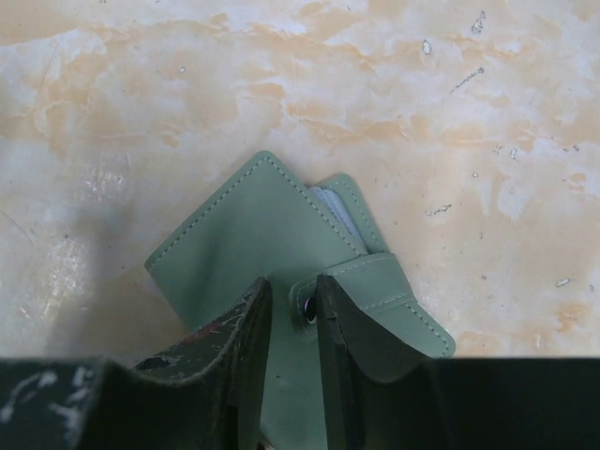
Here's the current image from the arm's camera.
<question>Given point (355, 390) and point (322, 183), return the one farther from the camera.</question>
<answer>point (322, 183)</answer>
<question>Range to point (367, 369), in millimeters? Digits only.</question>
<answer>66</answer>
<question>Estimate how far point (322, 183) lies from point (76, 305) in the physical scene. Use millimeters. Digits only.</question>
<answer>110</answer>
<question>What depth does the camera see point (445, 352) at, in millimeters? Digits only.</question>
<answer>159</answer>
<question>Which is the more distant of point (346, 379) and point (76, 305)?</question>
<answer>point (76, 305)</answer>
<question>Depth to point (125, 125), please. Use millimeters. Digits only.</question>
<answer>163</answer>
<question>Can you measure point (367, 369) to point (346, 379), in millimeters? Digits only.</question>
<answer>9</answer>
